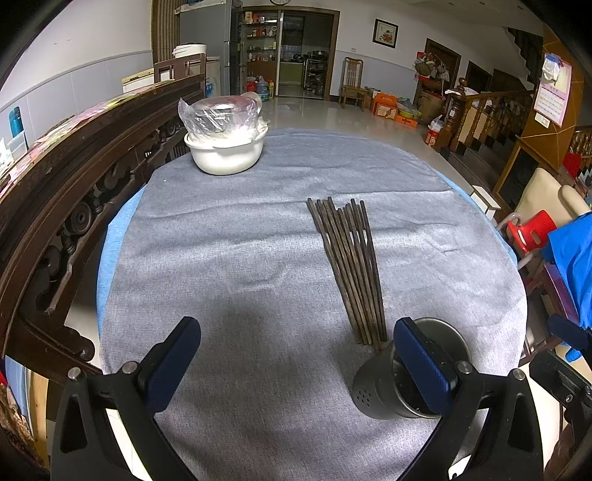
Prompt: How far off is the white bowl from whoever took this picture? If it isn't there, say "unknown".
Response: 42.2 centimeters

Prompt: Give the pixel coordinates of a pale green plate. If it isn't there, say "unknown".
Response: unknown

